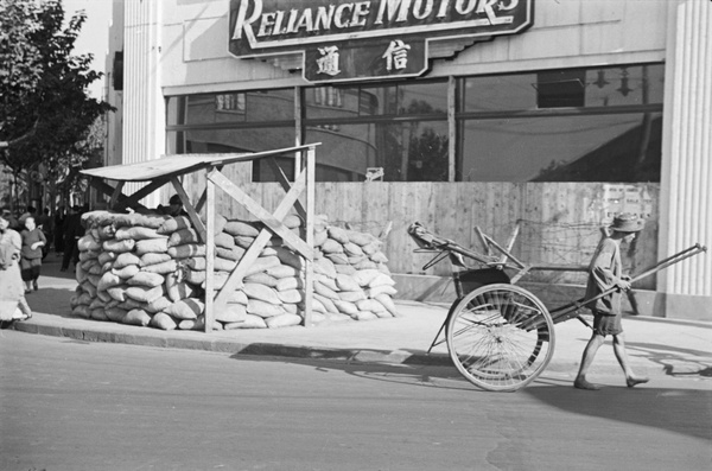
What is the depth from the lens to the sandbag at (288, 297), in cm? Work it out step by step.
Edges: (277, 296), (302, 294)
True span across the line of sight ≈ 35.0 cm
Span in the image = √((302 - 277)² + (296 - 294)²) = 25 px
Focal length ≈ 1000 px
Distance from the camera = focal length · true span / span in the image = 1000 · 35.0 / 25 = 1400.0 cm
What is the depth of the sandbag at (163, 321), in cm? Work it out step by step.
Edges: (151, 317), (177, 325)
True span across the line of sight ≈ 36.5 cm
Span in the image = √((177 - 151)² + (325 - 317)²) = 27 px
Distance from the camera = focal length · true span / span in the image = 1000 · 36.5 / 27 = 1351.9 cm
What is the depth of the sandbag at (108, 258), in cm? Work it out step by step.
Edges: (97, 260), (117, 254)
True span across the line of sight ≈ 28.8 cm
Span in the image = √((117 - 97)² + (260 - 254)²) = 21 px
Distance from the camera = focal length · true span / span in the image = 1000 · 28.8 / 21 = 1371.4 cm
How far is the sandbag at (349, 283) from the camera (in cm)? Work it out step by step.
Edges: (335, 282), (357, 282)
True span across the line of sight ≈ 33.2 cm
Span in the image = 357 - 335 = 22 px
Distance from the camera = focal length · true span / span in the image = 1000 · 33.2 / 22 = 1509.1 cm
